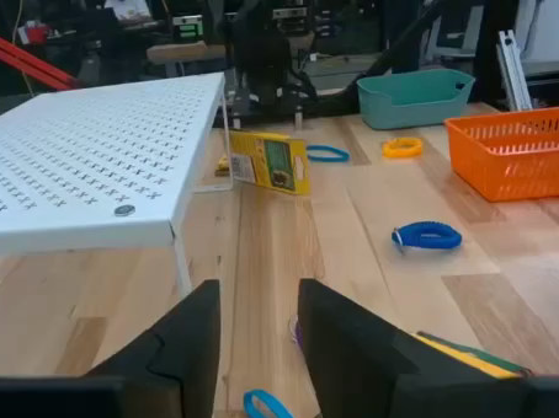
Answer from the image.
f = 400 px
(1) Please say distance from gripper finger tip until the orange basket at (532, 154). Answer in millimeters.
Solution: 372 mm
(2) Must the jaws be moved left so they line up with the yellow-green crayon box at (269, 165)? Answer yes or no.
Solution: no
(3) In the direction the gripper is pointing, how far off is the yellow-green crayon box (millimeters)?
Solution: 368 mm
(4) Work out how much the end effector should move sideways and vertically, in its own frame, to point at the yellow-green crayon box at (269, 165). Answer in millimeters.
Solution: right: 38 mm; down: 39 mm
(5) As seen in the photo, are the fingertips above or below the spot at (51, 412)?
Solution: above
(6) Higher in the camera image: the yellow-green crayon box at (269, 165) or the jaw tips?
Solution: the yellow-green crayon box at (269, 165)
